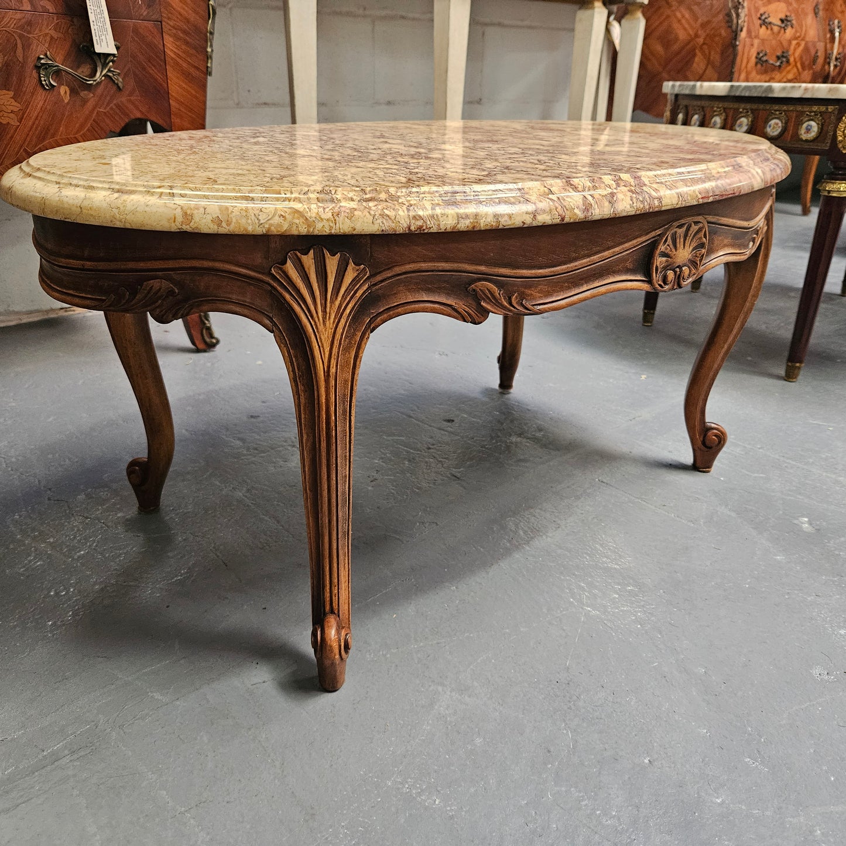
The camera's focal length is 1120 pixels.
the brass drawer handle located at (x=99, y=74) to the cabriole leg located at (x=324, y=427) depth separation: 69cm
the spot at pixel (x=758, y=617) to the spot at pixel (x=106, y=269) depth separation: 19cm
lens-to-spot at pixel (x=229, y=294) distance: 105cm
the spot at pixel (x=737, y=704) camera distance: 114cm
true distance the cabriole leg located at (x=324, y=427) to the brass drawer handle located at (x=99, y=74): 97cm
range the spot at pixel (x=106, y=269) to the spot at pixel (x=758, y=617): 79cm
